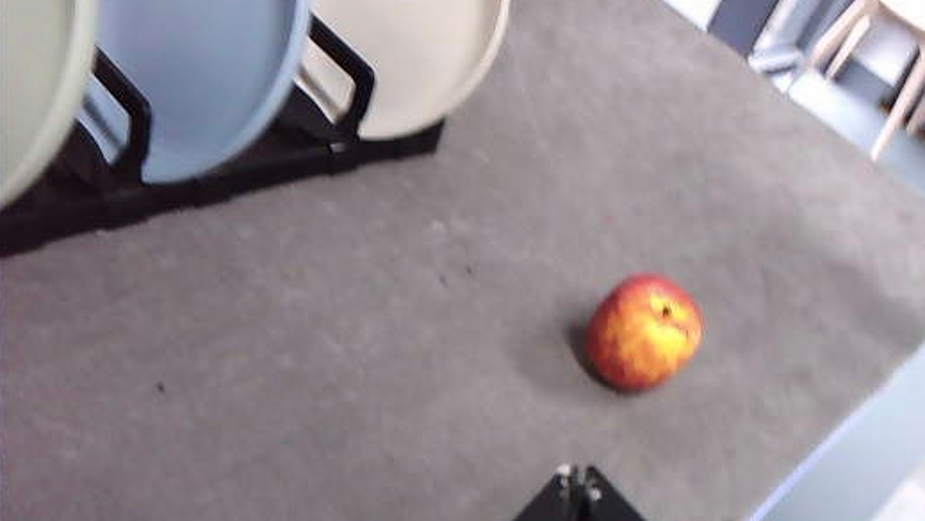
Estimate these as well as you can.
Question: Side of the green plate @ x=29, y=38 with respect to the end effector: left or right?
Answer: left

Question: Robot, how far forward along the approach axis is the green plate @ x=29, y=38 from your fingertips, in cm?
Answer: 31.4

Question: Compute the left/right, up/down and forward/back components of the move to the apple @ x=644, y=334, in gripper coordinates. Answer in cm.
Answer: right 4.2; down 10.9; forward 36.3

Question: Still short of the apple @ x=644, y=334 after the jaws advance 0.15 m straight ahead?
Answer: yes

